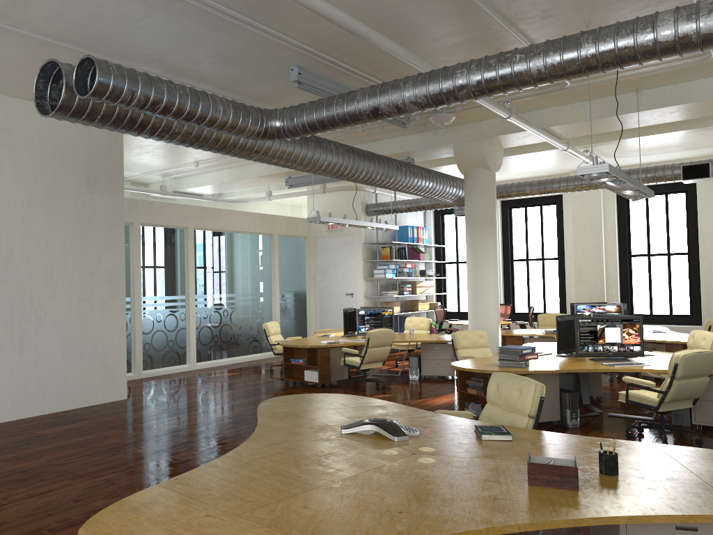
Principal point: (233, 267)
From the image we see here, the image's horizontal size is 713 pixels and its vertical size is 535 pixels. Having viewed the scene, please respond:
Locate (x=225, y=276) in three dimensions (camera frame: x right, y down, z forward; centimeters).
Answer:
(-18, 20, 1403)

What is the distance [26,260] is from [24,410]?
2070 mm

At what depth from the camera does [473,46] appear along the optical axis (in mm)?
7016

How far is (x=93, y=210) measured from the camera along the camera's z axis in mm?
9488

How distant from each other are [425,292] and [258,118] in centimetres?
1136

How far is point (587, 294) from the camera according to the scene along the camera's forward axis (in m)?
15.2

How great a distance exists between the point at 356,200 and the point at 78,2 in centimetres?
1084

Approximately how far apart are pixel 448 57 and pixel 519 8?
1327 millimetres

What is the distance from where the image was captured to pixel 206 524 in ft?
8.86

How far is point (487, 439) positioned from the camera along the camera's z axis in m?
4.02

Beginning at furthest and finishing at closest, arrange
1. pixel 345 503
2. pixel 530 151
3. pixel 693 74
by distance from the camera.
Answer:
pixel 530 151, pixel 693 74, pixel 345 503

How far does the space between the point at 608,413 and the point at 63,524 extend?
7.01 metres

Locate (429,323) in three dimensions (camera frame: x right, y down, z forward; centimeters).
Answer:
(414, 118, 1300)

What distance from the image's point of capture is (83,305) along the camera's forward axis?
366 inches

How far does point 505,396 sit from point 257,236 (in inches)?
404

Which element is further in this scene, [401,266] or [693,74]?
[401,266]

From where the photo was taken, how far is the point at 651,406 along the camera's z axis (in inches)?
258

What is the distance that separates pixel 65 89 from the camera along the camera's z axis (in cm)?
540

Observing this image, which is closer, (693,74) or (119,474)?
(119,474)

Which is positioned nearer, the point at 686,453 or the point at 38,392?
the point at 686,453

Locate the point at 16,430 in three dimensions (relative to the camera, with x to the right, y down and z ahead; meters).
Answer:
(-2.73, 2.06, 7.78)

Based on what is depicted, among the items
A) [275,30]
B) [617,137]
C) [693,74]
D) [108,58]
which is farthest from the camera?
[617,137]

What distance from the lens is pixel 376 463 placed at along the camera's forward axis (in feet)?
11.7
